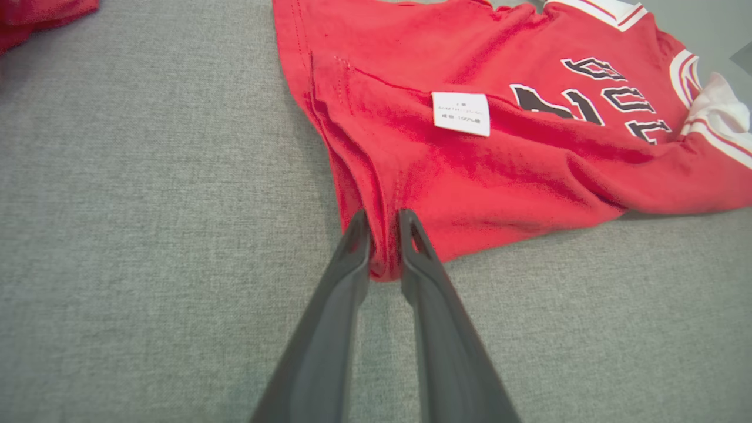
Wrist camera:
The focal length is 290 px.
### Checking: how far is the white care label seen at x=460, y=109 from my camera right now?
0.144 metres

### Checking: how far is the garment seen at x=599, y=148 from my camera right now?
0.174 metres

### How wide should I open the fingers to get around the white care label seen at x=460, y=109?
0.028 metres

